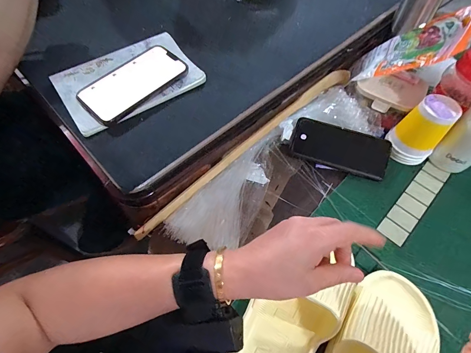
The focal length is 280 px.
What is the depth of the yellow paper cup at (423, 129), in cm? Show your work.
Opposite edges: (392, 159), (453, 99)
Actual size ≈ 13.8 cm
Size in pixels = √((453 - 392)² + (159 - 99)²) = 86 px
Distance = focal length · actual size / size in pixels = 280 · 13.8 / 86 = 44.9 cm
